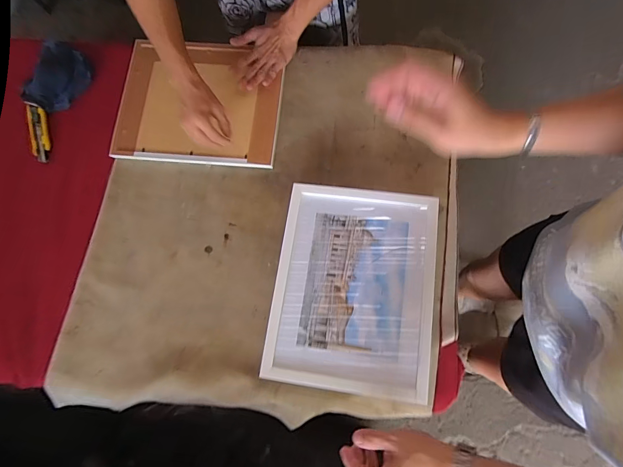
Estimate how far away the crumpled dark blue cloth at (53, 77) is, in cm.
75.2
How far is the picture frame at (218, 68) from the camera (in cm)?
72.6
